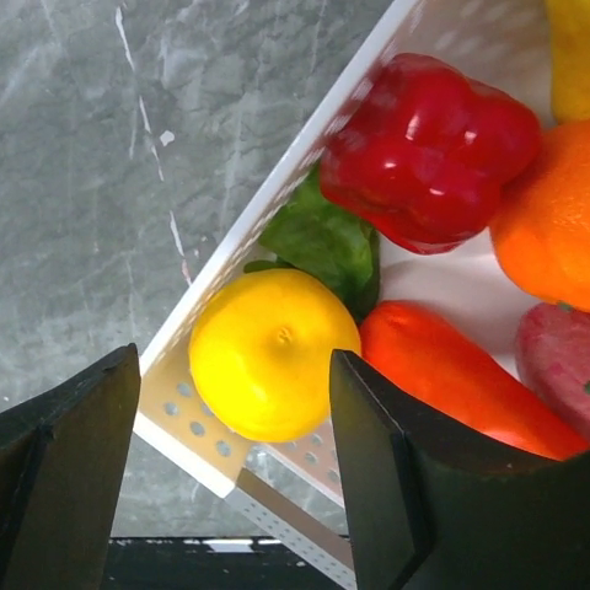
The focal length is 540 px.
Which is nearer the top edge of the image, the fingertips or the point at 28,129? The point at 28,129 is closer to the top edge than the fingertips.
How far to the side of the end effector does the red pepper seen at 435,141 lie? Around 2.4 inches to the right.
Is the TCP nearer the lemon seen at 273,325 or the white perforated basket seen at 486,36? The lemon is nearest.
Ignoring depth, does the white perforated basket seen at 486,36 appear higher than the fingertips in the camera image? Yes.
